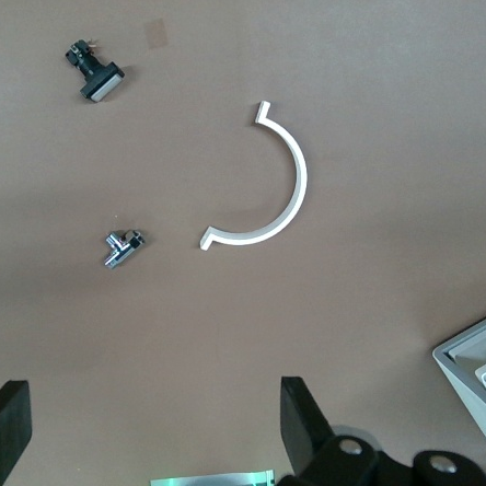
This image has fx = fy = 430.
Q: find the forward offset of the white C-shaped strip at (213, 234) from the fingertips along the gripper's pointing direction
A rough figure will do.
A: 38 cm
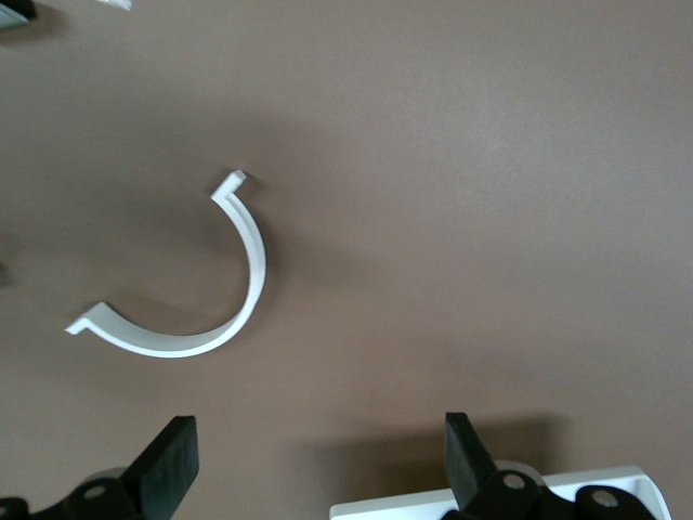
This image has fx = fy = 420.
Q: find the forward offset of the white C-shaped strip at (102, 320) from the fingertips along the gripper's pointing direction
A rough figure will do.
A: 19 cm
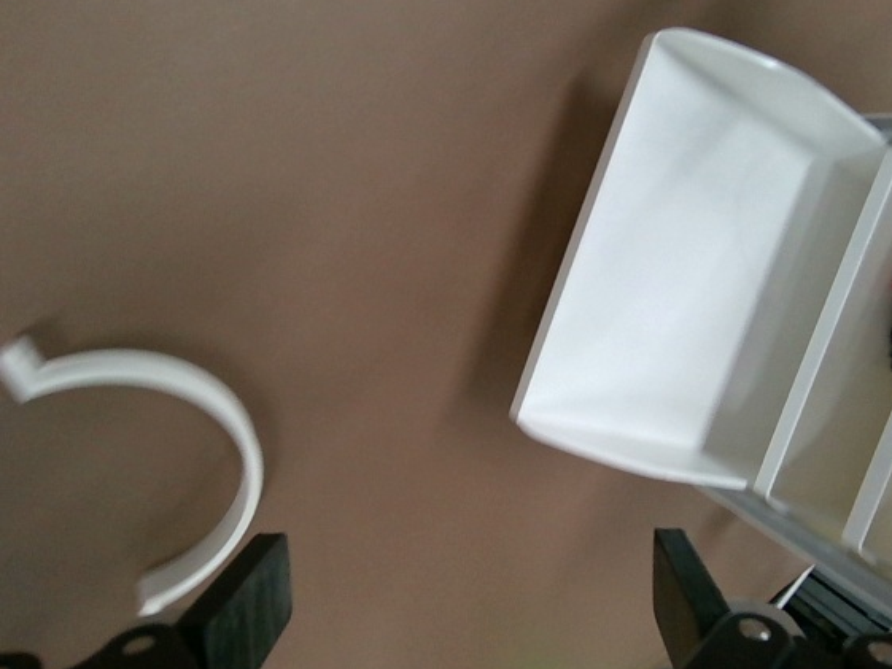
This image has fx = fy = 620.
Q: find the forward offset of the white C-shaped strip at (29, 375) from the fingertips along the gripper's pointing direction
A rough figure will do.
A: 15 cm
